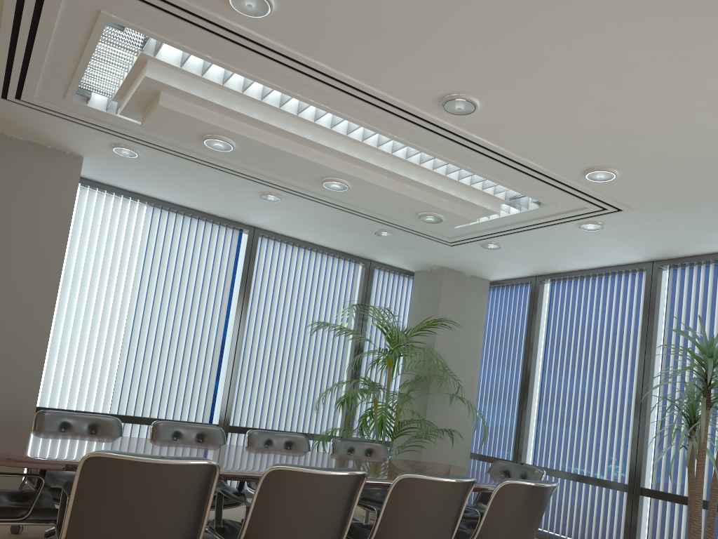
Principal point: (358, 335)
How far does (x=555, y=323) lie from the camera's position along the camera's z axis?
24.2ft

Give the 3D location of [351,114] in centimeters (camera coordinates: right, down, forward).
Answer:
(-5, -142, 398)

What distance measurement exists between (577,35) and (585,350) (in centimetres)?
456

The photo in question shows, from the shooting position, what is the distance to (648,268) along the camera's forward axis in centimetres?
631

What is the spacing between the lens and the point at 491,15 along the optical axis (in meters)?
2.82

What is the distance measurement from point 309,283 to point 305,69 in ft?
13.7

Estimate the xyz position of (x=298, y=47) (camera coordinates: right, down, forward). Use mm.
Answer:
(-323, -1530, 3288)

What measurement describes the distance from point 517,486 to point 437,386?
352 cm

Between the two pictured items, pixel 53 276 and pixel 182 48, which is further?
pixel 53 276

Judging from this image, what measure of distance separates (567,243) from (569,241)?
74 millimetres

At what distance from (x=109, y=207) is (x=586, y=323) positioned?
5290 millimetres

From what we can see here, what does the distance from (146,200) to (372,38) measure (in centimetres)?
400

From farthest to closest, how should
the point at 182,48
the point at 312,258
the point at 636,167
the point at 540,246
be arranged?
the point at 312,258 > the point at 540,246 > the point at 636,167 > the point at 182,48

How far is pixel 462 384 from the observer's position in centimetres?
785

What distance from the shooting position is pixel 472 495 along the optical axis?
26.4ft

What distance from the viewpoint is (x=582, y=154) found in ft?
13.4

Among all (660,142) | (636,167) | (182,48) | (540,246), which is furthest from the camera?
(540,246)

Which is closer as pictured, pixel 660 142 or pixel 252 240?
pixel 660 142

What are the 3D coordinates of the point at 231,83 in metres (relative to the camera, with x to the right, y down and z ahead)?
(-0.80, -1.57, 3.85)

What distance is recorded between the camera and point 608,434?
256 inches

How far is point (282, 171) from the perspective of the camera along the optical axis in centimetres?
465

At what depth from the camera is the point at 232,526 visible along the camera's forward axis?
3558mm
